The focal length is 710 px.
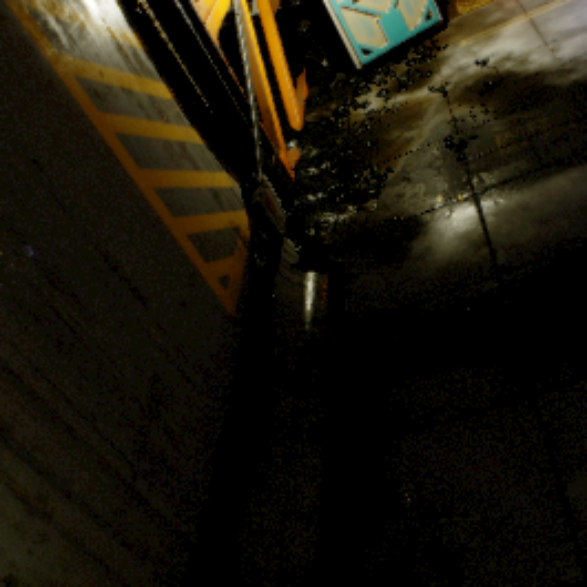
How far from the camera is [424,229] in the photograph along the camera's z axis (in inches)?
295

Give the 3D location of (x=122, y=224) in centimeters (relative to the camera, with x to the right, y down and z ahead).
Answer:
(-113, -47, 497)

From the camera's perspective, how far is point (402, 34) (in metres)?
11.3

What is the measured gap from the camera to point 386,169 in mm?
8813

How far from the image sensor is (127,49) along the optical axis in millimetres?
5966

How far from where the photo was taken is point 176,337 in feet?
16.7

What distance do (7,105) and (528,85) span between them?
264 inches

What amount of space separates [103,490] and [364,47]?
9.21 m

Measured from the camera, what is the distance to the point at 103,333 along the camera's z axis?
434 cm

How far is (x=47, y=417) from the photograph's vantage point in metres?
3.69

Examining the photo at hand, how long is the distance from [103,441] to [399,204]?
5010mm

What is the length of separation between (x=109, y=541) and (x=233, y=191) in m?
4.03

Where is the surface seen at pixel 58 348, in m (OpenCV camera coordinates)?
(-1.22, 0.29, 3.94)

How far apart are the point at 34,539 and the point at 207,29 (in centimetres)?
612

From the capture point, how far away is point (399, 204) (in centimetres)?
808

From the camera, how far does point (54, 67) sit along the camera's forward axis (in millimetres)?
4855

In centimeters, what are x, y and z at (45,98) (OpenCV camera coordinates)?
(-152, -123, 464)
